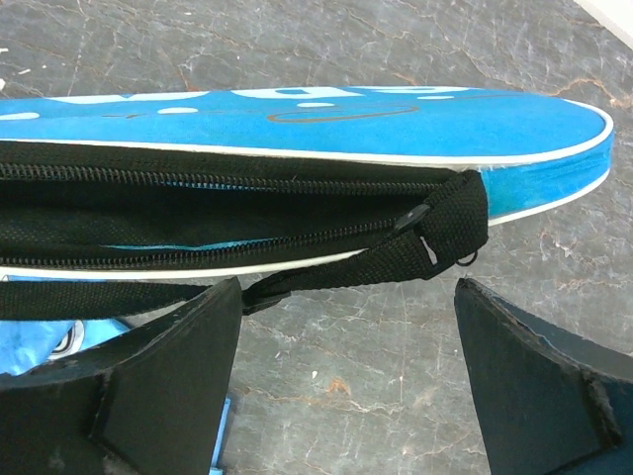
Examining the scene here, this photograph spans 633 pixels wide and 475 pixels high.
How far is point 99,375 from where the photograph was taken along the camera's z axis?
0.232 feet

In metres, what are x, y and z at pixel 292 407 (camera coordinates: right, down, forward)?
(-0.018, 0.133, 0.336)

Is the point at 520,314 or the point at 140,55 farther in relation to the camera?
the point at 140,55

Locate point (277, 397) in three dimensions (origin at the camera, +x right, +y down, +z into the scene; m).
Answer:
(-0.029, 0.124, 0.335)

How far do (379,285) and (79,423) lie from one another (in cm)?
30.2

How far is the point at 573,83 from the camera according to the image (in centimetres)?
39.8

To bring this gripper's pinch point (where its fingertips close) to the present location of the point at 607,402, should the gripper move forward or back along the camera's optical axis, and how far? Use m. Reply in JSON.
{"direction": "back", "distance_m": 0.092}

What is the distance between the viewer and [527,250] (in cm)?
37.7

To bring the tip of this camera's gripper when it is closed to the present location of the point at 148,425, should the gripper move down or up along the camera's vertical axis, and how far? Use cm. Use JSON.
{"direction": "down", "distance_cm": 1.8}

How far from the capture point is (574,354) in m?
0.077

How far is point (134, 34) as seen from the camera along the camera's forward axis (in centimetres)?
34.0

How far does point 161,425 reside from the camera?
0.089m

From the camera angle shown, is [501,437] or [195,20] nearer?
[501,437]

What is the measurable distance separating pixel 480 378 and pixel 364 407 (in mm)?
249

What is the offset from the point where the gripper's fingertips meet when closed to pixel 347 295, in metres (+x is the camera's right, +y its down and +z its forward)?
(0.015, 0.030, 0.200)

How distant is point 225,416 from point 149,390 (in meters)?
0.258

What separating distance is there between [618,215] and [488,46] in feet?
0.686

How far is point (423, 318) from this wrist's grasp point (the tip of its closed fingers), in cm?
22.9

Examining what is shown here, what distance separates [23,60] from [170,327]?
1.061ft

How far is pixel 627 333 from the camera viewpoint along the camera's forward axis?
1.271 feet

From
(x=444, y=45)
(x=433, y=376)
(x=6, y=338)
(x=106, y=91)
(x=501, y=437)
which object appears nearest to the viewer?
(x=501, y=437)

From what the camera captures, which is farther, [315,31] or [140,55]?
[315,31]

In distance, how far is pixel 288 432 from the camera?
0.334m

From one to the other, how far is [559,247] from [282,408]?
286 millimetres

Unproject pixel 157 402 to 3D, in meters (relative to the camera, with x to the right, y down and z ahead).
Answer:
(-0.031, 0.033, 0.087)

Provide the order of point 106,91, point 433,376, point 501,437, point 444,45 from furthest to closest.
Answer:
point 444,45, point 433,376, point 106,91, point 501,437

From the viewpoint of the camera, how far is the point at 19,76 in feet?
1.068
